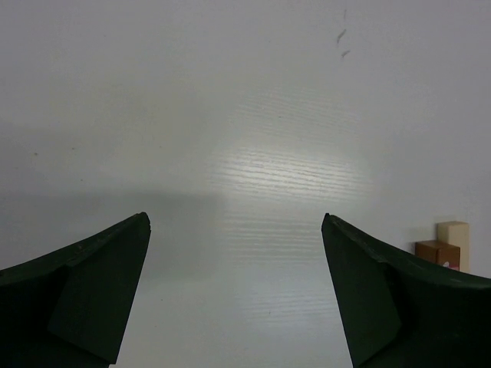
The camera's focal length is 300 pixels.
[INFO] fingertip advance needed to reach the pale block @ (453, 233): 8.1 cm
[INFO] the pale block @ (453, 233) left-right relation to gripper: right
